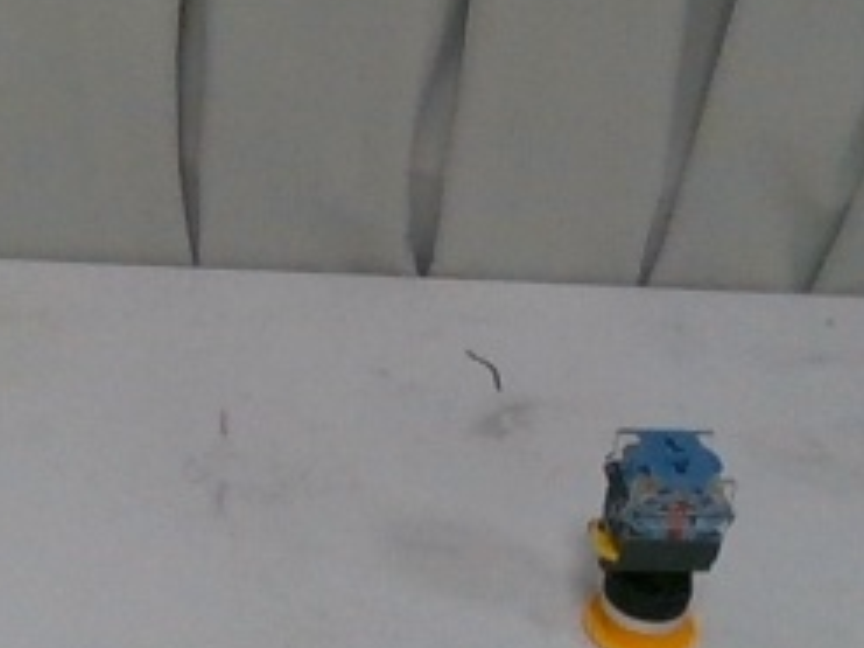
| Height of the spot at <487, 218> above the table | 4.1 centimetres |
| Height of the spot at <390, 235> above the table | 2.7 centimetres |
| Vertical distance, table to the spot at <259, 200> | 4.4 centimetres |
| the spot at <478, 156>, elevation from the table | 7.6 centimetres |
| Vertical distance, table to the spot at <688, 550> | 5.0 centimetres |
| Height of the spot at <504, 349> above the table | 0.0 centimetres |
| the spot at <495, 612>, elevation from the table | 0.0 centimetres |
